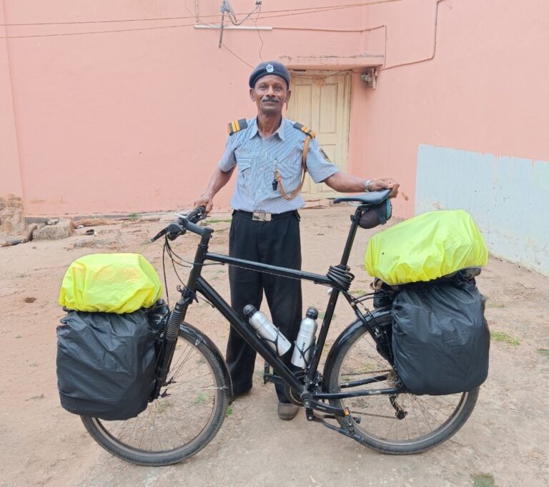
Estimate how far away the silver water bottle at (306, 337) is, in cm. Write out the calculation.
Edge pixels: (315, 308), (297, 367)
Actual size ≈ 30.2 cm
Size in the image = √((315 − 297)² + (367 − 308)²) = 62 px
Focal length ≈ 520 px
Distance from the camera = focal length × actual size / size in the image = 520 × 30.2 / 62 = 253.3 cm
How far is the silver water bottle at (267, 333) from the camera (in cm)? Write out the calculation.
Edge pixels: (244, 307), (287, 352)
Actual size ≈ 29.9 cm
Size in the image = √((287 − 244)² + (352 − 307)²) = 62 px
Distance from the camera = focal length × actual size / size in the image = 520 × 29.9 / 62 = 250.8 cm
